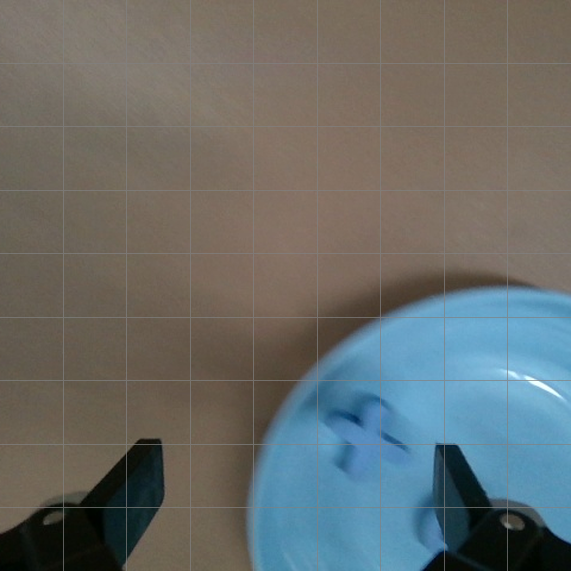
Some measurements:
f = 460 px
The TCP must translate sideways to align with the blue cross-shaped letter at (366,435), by 27 millimetres right.
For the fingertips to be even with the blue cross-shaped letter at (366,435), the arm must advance 39 millimetres.
